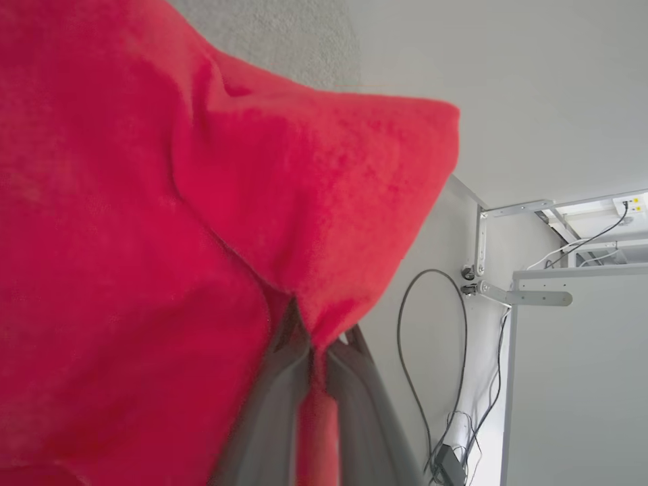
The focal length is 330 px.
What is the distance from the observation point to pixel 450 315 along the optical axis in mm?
866

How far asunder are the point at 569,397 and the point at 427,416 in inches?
16.42

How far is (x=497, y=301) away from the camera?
1075mm

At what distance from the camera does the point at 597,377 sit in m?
0.832

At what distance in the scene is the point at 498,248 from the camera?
109.7cm

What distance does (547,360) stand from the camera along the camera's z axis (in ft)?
3.017

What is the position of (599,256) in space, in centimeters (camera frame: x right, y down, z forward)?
(122.0, 5.9, 147.3)

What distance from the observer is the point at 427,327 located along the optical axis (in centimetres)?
78.9

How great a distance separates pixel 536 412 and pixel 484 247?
46.6 centimetres

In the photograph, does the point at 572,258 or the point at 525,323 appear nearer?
the point at 525,323

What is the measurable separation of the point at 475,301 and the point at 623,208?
75.6cm

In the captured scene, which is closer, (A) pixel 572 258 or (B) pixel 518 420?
(B) pixel 518 420

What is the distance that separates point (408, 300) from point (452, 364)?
0.252 meters

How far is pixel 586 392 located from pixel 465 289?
1.263ft

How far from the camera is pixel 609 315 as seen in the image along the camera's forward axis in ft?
2.812

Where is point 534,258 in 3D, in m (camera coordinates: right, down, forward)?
(0.834, 0.061, 1.327)

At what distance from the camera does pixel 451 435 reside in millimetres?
810

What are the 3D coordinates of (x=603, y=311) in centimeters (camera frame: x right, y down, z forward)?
(73.0, 17.9, 86.7)

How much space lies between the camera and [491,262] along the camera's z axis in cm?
105.0

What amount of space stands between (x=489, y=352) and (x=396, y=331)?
0.468 m

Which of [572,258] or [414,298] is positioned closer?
[414,298]
